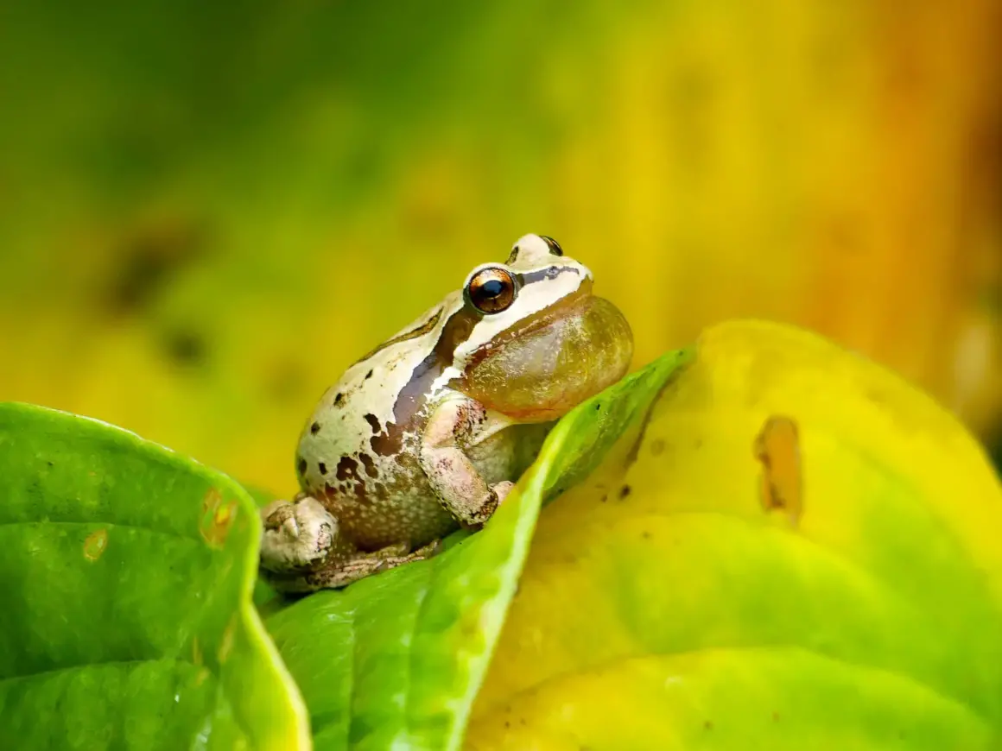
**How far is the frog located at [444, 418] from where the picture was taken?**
10.6 cm

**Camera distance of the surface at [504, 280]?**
10.3 cm

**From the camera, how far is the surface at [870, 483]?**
9.4 cm

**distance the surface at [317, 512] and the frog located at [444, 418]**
1.4 cm

